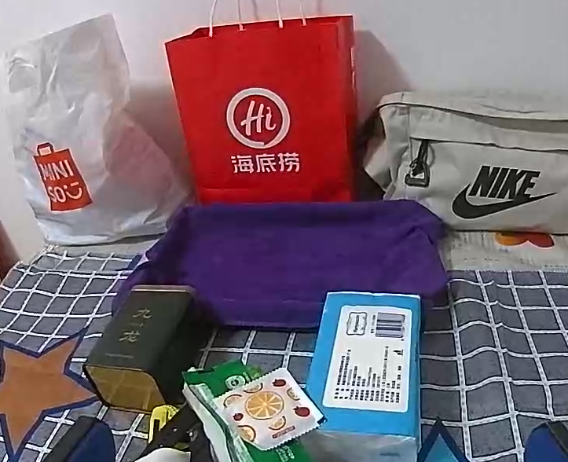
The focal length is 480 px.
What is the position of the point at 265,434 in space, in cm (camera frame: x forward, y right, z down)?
(32.0, -1.4, 14.2)

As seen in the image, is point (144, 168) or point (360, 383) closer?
point (360, 383)

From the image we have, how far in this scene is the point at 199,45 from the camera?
1.937 feet

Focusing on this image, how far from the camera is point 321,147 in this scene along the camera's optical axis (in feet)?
2.066

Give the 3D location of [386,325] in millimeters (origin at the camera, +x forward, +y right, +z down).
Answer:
(405, 88, 81)

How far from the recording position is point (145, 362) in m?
0.397

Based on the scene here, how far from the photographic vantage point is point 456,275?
0.542 m

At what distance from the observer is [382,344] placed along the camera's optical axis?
1.271 feet

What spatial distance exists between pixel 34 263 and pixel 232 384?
458mm

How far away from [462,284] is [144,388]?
360 millimetres

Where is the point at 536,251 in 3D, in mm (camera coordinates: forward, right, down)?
(567, 327, 21)

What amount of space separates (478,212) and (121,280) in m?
0.480

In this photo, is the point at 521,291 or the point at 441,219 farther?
the point at 441,219

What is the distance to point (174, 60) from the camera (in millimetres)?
608

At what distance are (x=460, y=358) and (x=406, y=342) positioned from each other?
8.7cm

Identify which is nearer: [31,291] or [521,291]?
[521,291]

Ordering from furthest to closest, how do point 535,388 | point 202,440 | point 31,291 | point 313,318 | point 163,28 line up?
1. point 163,28
2. point 31,291
3. point 313,318
4. point 535,388
5. point 202,440

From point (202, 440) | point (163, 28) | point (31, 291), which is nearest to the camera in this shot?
point (202, 440)

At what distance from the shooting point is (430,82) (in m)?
0.680

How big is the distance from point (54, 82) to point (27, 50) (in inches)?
2.33

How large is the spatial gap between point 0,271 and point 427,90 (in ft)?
3.150

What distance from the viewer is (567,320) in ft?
1.493

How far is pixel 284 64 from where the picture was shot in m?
0.581
